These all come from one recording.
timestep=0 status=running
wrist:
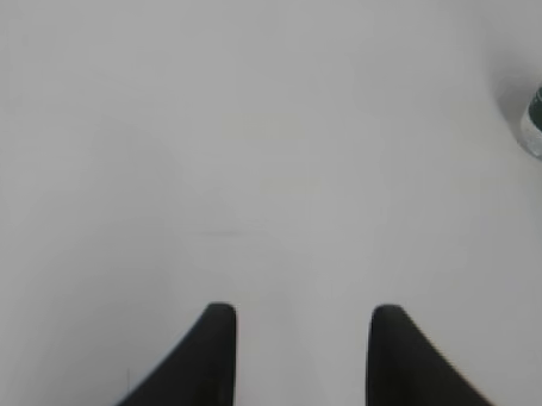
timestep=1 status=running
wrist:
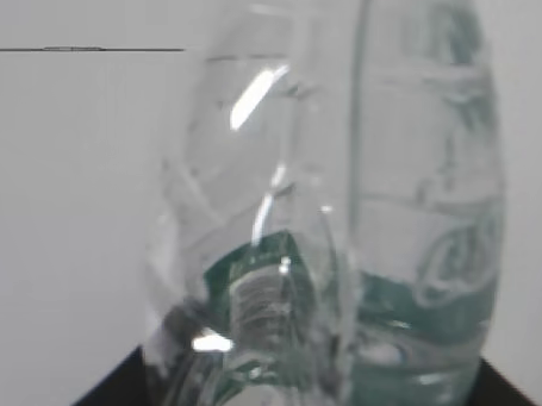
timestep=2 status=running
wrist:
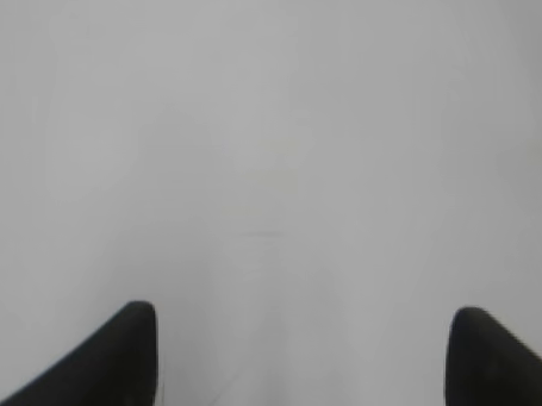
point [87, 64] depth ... 0.51 m
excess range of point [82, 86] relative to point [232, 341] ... 0.13 m
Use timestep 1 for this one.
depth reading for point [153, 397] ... 0.09 m
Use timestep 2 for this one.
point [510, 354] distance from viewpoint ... 0.10 m
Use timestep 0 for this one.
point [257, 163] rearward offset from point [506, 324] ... 0.07 m
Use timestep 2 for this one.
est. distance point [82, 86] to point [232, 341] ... 0.26 m
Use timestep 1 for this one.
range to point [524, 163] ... 0.26 m
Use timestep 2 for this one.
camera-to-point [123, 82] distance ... 0.49 m
